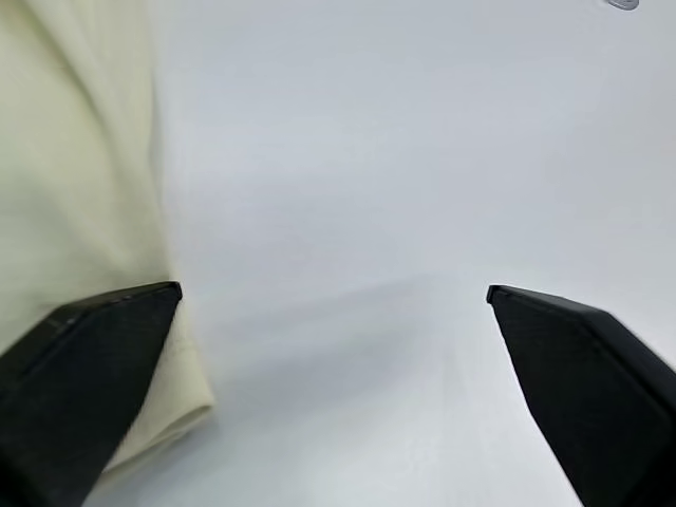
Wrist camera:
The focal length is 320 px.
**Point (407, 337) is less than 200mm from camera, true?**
Yes

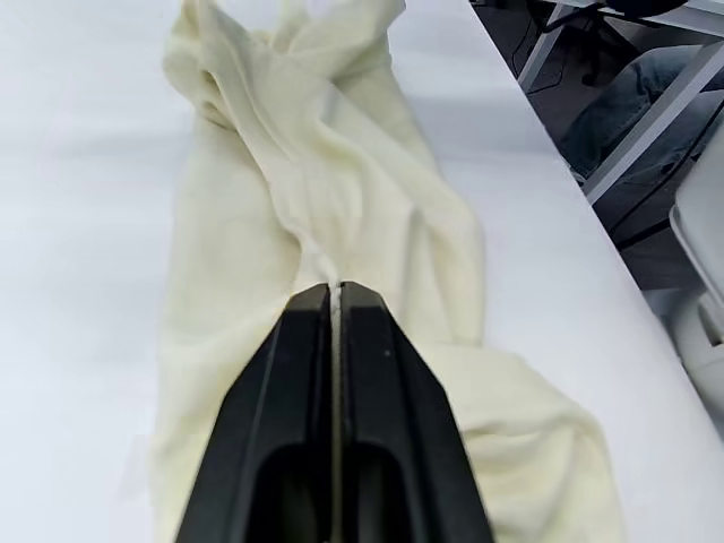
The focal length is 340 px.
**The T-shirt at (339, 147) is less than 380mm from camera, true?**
Yes

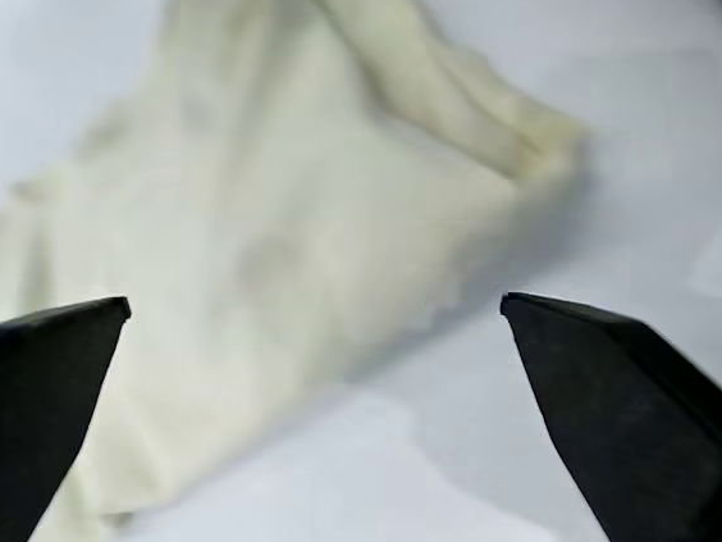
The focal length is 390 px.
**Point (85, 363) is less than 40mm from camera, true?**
No

